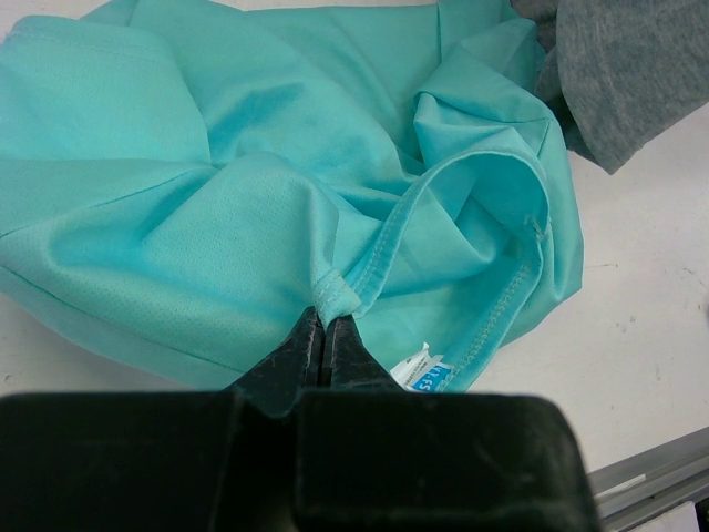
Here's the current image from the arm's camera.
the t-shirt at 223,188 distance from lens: 0.167 m
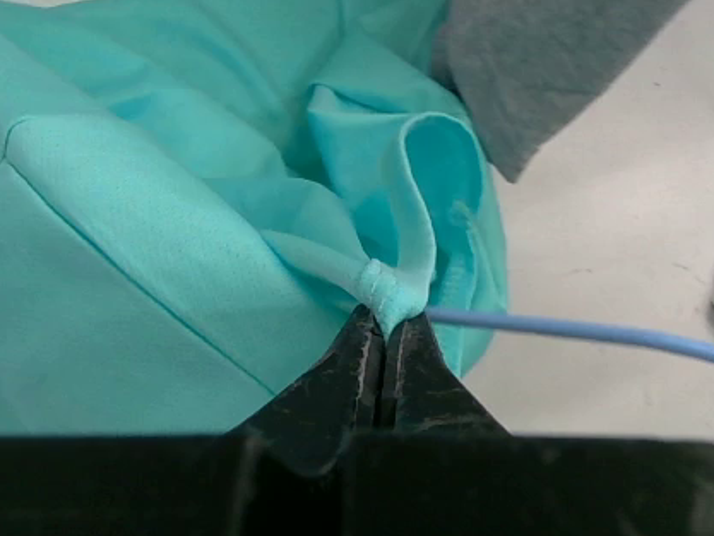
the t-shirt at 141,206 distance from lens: 0.172 m
